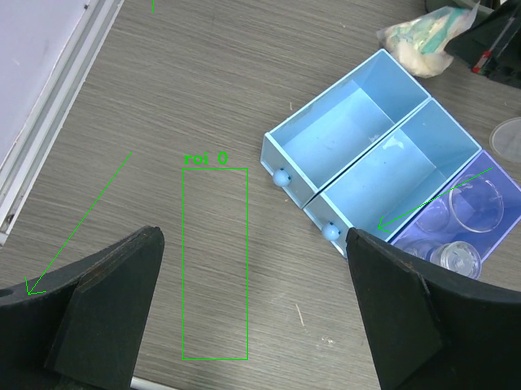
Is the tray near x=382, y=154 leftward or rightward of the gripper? right
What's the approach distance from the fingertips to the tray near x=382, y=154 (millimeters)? 203 millimetres
